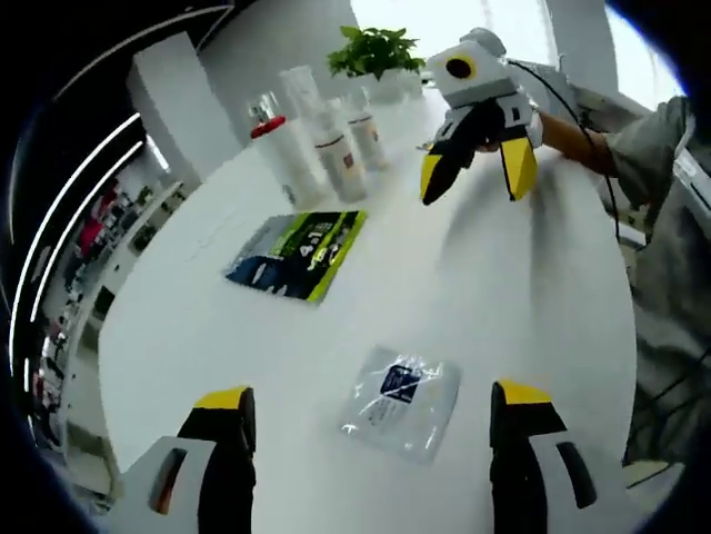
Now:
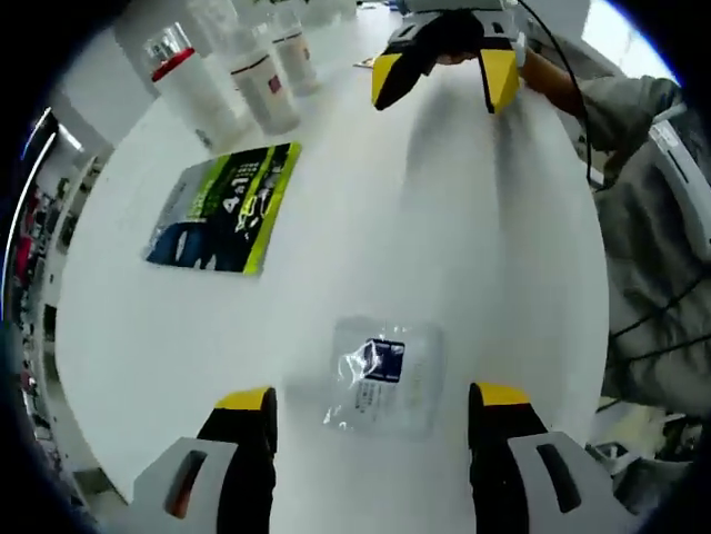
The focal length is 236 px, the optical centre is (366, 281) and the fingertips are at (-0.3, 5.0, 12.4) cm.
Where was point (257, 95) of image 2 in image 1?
[334, 168]
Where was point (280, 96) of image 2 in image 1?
[353, 171]
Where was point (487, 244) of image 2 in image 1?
[513, 300]
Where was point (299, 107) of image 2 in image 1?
[368, 182]
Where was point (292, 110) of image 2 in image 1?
[362, 185]
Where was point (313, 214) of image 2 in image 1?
[369, 267]
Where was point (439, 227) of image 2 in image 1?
[470, 286]
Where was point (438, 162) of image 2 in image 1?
[476, 236]
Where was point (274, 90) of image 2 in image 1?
[348, 166]
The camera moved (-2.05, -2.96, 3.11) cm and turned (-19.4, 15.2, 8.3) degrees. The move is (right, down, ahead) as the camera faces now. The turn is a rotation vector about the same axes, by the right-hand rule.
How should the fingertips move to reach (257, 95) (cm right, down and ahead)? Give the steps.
Same point in image 1: (334, 168)
Lens distortion: too large to triangulate
Depth by eye ≈ 13.1 cm
Right of the camera ≈ -8.9 cm
Down from the camera ≈ -15.1 cm
From the fingertips = (right, down, depth) - fingertips = (-8.9, -15.1, 13.1) - (-0.3, 5.0, 12.4) = (-8.6, -20.1, 0.7) cm
Between the fingers? no
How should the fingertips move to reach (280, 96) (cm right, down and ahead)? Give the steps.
Same point in image 1: (353, 171)
Lens distortion: too large to triangulate
Depth by eye ≈ 14.6 cm
Right of the camera ≈ -7.4 cm
Down from the camera ≈ -15.8 cm
From the fingertips = (right, down, depth) - fingertips = (-7.4, -15.8, 14.6) - (-0.3, 5.0, 12.4) = (-7.1, -20.8, 2.2) cm
Between the fingers? no
